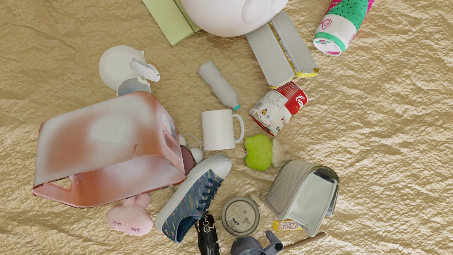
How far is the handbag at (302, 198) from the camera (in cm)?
72.5
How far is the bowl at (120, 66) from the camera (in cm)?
76.9
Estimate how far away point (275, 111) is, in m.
0.74
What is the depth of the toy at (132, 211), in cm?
76.6
